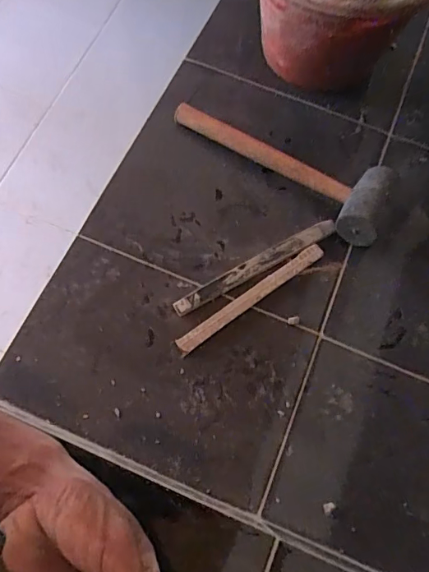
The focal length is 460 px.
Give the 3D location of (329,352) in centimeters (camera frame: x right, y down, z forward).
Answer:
(12.5, 7.2, 49.9)

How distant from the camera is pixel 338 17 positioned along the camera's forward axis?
48.9 centimetres

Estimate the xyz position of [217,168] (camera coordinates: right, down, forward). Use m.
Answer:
(0.004, -0.145, 0.571)

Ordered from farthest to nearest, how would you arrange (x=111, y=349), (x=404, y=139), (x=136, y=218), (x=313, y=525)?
(x=404, y=139) → (x=136, y=218) → (x=111, y=349) → (x=313, y=525)

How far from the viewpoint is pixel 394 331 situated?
509 millimetres

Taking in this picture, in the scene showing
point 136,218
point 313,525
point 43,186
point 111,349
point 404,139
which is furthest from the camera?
point 43,186

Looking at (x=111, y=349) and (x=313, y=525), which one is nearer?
(x=313, y=525)

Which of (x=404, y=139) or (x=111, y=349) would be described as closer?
(x=111, y=349)

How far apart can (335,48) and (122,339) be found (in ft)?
1.370

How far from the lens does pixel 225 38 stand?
2.149ft

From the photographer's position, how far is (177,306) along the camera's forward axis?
0.502 m

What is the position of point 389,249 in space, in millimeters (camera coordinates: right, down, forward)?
(208, -44, 548)

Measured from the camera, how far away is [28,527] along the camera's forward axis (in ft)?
0.940

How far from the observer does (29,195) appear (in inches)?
62.10

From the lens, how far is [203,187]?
56.1cm

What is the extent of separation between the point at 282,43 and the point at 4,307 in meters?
1.268

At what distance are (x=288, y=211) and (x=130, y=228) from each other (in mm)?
187

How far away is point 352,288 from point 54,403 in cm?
34.6

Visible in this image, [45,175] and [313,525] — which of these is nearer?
[313,525]

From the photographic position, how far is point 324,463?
45.5 centimetres

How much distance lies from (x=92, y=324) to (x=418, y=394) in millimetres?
354

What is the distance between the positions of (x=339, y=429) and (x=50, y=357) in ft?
1.007

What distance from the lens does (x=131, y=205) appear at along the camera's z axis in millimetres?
553
